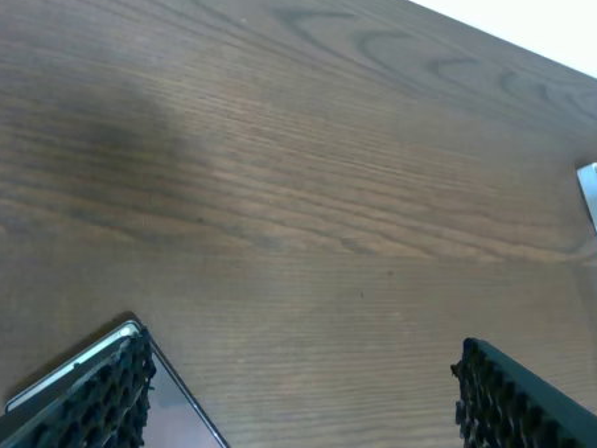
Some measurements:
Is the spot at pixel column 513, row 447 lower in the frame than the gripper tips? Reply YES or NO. YES
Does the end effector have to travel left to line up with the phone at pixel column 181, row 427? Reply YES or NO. YES
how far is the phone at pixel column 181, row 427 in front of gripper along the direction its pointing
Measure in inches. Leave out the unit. 4.3
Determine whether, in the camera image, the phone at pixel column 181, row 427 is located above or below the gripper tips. below
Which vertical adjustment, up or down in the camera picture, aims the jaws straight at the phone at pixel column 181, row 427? down
